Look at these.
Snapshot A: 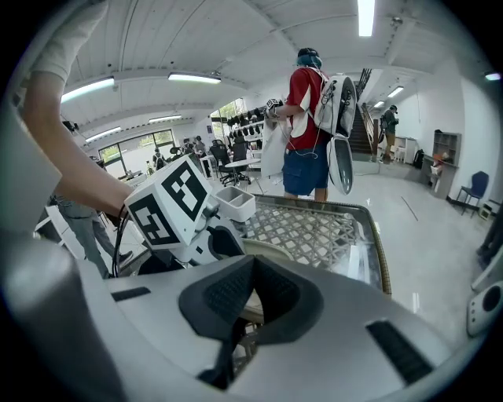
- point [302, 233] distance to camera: 12.3 in.
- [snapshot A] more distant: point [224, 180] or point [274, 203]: Point [224, 180].
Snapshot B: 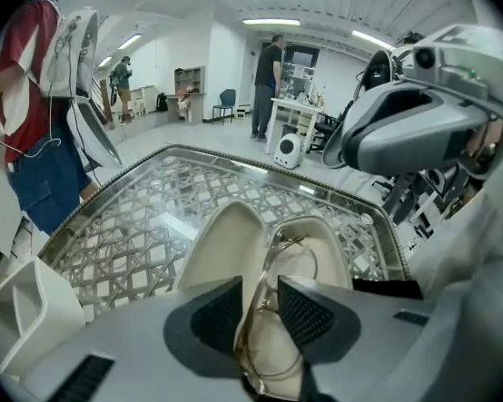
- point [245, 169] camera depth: 12.4 in.
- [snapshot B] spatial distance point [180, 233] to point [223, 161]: 8.5 in.
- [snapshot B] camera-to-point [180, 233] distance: 6.9 in.
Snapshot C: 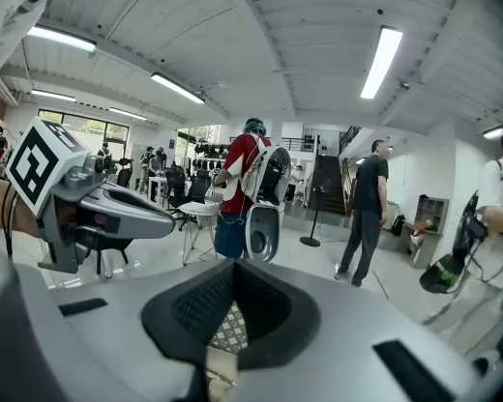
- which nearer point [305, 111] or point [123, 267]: Point [123, 267].
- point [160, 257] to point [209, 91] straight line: 131.6 in.
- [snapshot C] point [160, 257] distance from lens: 63.5 in.
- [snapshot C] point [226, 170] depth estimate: 40.1 in.
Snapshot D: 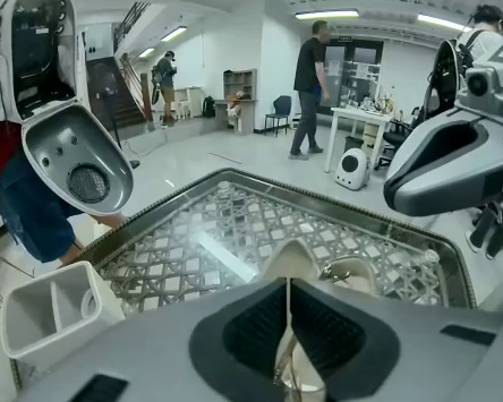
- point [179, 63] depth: 151.2 in.
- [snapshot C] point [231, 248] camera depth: 44.4 in.
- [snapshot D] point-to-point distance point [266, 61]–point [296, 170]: 96.4 in.
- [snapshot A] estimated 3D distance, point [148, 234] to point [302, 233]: 13.0 in.
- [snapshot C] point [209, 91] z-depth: 103.4 in.
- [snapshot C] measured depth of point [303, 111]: 120.7 in.
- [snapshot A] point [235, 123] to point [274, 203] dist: 148.3 in.
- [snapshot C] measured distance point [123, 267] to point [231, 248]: 52.5 in.
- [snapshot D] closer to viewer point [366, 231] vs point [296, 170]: Point [366, 231].
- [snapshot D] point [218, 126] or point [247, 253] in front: Point [247, 253].
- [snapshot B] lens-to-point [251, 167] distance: 12.7 in.
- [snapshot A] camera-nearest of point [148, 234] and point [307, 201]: Point [148, 234].
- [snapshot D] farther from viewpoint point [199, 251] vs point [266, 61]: Point [266, 61].
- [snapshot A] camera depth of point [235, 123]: 130.4 in.
